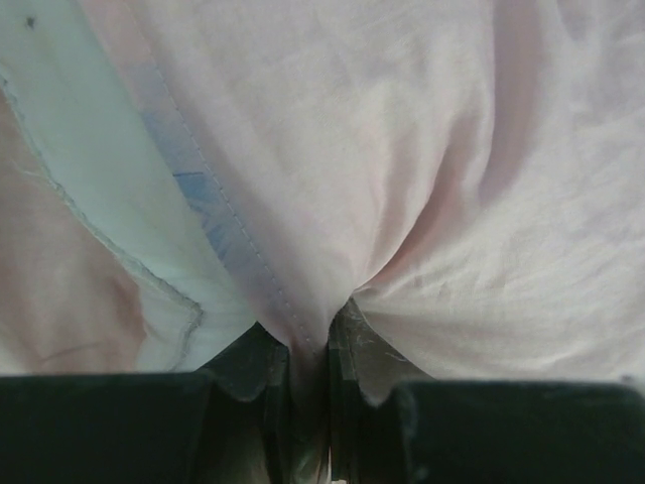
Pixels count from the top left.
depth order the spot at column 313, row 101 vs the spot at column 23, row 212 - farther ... the spot at column 23, row 212
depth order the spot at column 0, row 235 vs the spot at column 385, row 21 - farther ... the spot at column 0, row 235
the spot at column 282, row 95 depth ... 0.118 metres
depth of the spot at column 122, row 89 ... 0.116 metres
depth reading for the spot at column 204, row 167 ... 0.114 metres
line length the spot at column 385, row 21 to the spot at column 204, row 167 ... 0.068 metres
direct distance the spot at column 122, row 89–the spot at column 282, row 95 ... 0.043 metres
